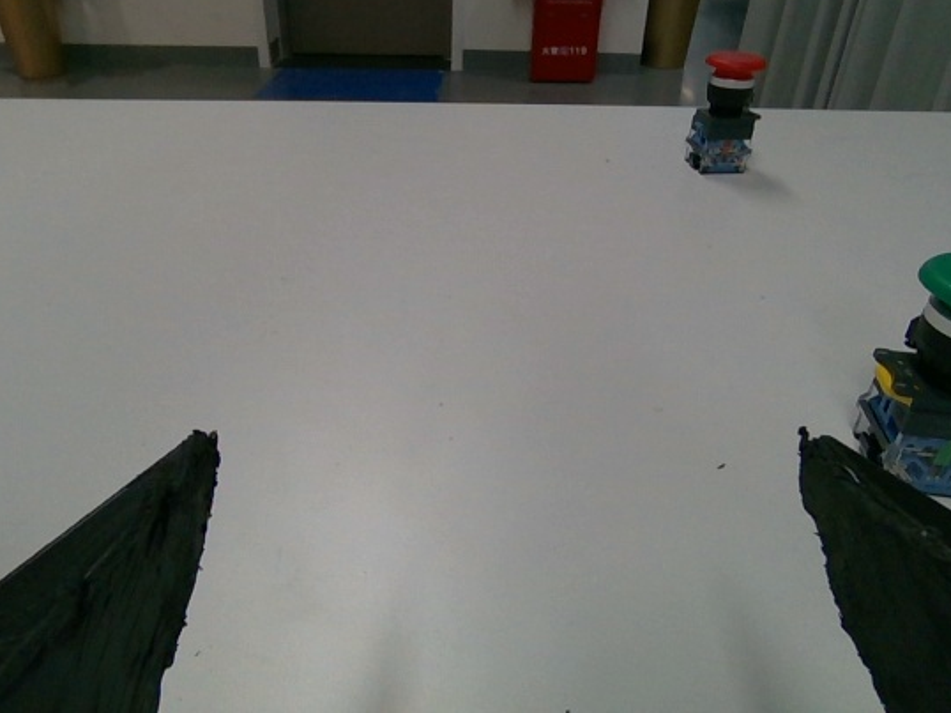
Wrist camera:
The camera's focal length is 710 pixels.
1. Is the claim 'the green-capped button at (950,377) is nearer the camera than the red-capped button at (727,112)' false?
(A) yes
(B) no
(B) no
2. Which vertical edge of the picture, left or right, is furthest from the green-capped button at (950,377)?
(A) left
(B) right
(A) left
3. If the image centre were the origin and the x-axis pointed right, would the green-capped button at (950,377)'s x value be negative or positive?
(A) positive
(B) negative
(A) positive
4. To group a napkin with the red-capped button at (727,112), which side of the photo, right or left, should it be placed on?
(A) left
(B) right
(B) right
5. If the red-capped button at (727,112) and the green-capped button at (950,377) were towed in a line straight toward the camera, would the red-capped button at (727,112) be in front?
(A) yes
(B) no
(B) no
